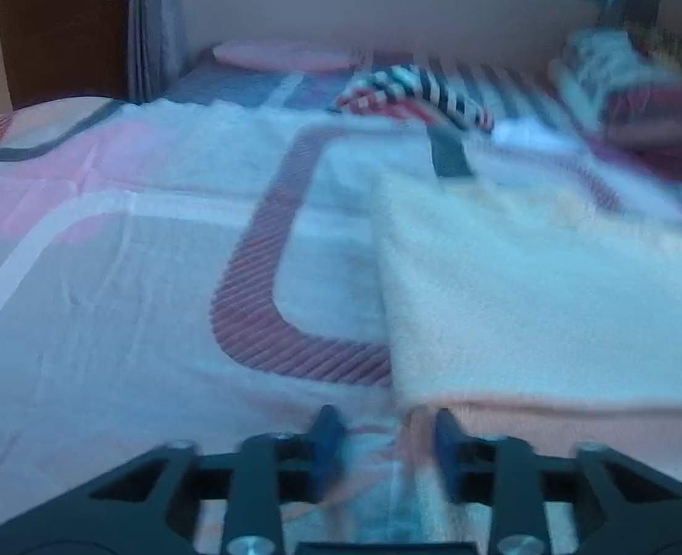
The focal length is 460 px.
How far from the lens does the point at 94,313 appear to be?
0.198m

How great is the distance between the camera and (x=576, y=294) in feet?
0.718

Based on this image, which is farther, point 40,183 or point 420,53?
point 420,53

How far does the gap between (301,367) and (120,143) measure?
27.2cm

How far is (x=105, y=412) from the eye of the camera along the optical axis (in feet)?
0.521

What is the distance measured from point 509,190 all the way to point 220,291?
200 mm

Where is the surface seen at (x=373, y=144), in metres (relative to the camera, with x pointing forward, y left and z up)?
(0.348, -0.024, 0.104)

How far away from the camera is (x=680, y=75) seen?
3.310 feet

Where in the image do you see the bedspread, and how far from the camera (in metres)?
(91, 271), 0.220 metres

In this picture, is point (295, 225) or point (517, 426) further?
point (295, 225)

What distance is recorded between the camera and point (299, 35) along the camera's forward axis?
5.483 feet

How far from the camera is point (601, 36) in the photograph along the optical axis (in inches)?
50.23

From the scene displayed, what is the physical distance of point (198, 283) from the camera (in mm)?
219

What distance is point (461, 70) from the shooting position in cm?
154.6

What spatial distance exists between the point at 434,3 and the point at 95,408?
1851mm

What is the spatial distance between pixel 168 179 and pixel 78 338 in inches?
5.72

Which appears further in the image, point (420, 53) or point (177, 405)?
point (420, 53)

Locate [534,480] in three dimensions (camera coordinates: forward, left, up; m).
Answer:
(0.075, -0.036, -0.038)

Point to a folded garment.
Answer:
(583, 316)
